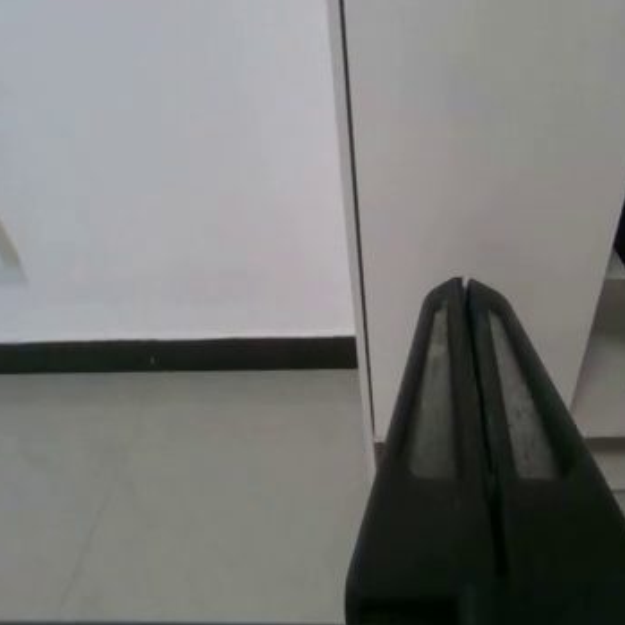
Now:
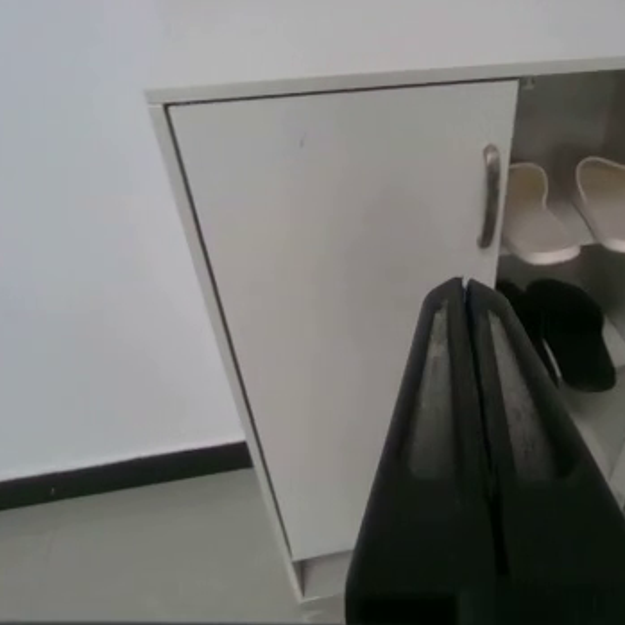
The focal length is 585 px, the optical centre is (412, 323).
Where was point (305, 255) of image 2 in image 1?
[450, 27]
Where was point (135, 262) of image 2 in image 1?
[261, 112]
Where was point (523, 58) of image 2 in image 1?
out of view
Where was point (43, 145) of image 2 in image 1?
out of view
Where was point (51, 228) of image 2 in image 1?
[188, 63]
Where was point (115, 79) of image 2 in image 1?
out of view
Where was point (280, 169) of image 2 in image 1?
out of view
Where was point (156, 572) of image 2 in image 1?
[237, 448]
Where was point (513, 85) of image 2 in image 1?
out of view
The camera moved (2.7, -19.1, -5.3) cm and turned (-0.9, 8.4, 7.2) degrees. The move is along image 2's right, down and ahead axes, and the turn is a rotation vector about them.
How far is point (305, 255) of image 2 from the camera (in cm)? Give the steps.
Match in image 1: (450, 27)
Lens distortion: small
Without the rotation = (450, 27) rotated by (0.9, -8.4, -7.2) degrees = (326, 17)
Shift in y = 17 - 255 = -238 px
Pixels from centre = 17 - 323 = -306 px
Depth = (focal length * move down - pixels from centre * move ahead) / shift = (585 * (-19.1) - (-306) * (-5.3)) / (-238) = (-11173.5 - 1621.8) / (-238) = -12795.3 / (-238) = 53.8 cm
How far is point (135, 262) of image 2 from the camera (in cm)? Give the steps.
Match in image 1: (261, 112)
Lens distortion: small
Without the rotation = (261, 112) rotated by (0.9, -8.4, -7.2) degrees = (136, 117)
Shift in y = 117 - 262 = -145 px
Pixels from centre = 117 - 323 = -206 px
Depth = (focal length * move down - pixels from centre * move ahead) / shift = (585 * (-19.1) - (-206) * (-5.3)) / (-145) = (-11173.5 - 1091.8) / (-145) = -12265.3 / (-145) = 84.6 cm
